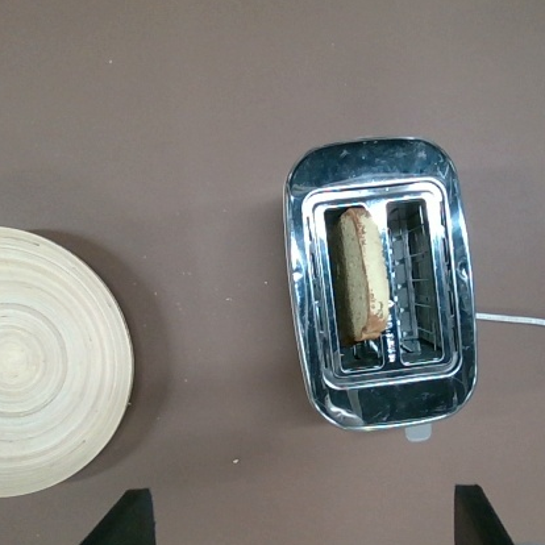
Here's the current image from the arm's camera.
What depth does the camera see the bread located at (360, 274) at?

Roughly 41.2 cm.

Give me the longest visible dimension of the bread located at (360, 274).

Roughly 11.0 cm at its longest.

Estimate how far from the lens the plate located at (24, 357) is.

The camera is 58.9 cm from the plate located at (24, 357).

